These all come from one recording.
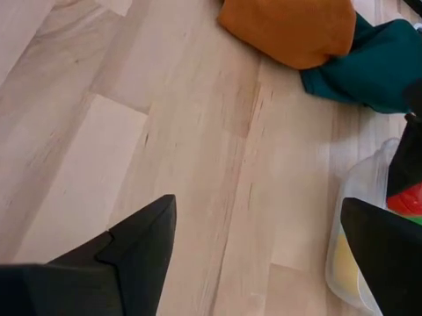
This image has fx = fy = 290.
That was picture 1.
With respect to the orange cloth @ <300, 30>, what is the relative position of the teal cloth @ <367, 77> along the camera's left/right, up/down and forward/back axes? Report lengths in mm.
right 89, down 35, forward 44
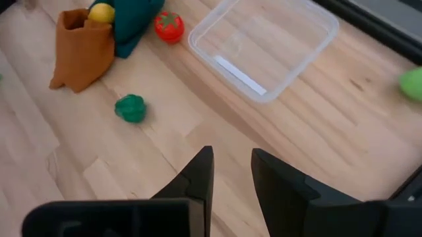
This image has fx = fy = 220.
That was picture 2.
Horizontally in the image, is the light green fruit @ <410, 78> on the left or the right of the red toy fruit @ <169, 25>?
right
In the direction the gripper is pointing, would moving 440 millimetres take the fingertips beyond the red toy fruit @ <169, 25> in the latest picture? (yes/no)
Yes
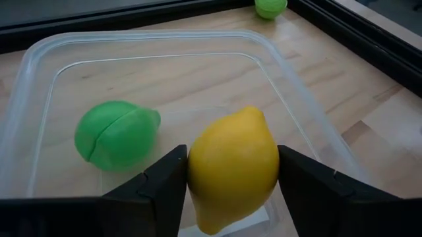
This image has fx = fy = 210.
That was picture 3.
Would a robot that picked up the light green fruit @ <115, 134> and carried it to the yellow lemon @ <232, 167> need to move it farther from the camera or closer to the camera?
closer
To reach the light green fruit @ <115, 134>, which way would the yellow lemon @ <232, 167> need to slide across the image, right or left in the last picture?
left
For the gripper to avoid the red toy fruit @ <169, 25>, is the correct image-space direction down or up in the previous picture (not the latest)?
down
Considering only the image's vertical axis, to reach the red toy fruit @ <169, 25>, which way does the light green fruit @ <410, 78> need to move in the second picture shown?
up
